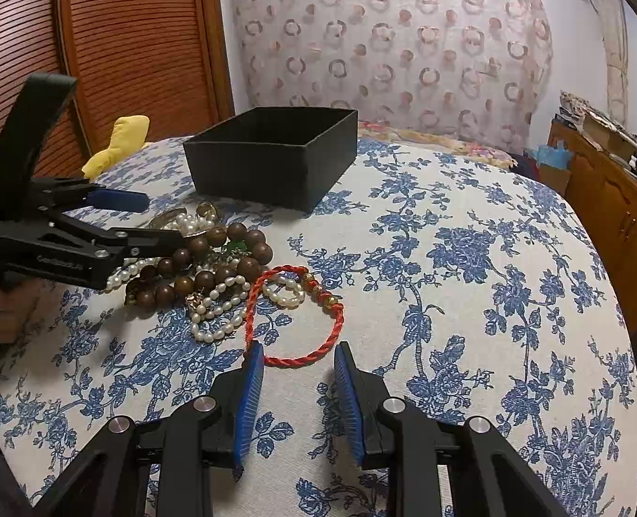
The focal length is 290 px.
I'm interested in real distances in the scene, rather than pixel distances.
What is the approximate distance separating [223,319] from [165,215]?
0.111 metres

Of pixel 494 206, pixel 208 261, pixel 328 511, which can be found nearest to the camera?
pixel 328 511

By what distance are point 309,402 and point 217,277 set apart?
0.087 meters

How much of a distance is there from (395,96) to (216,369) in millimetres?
2132

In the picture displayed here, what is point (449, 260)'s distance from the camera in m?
0.183

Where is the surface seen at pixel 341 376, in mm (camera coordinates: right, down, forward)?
(9, 45, 102)

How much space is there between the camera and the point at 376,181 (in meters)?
0.267

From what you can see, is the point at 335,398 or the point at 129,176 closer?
the point at 335,398

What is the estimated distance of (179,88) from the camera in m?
0.979

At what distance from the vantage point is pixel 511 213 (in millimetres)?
231

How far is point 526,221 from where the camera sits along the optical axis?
222mm

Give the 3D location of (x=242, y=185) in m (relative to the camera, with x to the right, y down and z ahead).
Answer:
(-0.065, -0.064, 0.238)

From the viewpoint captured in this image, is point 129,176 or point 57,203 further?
point 129,176

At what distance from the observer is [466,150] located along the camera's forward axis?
111.7 centimetres

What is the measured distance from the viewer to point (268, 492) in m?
0.085

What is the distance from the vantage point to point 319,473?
0.302 ft

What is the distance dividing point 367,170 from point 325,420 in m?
0.243
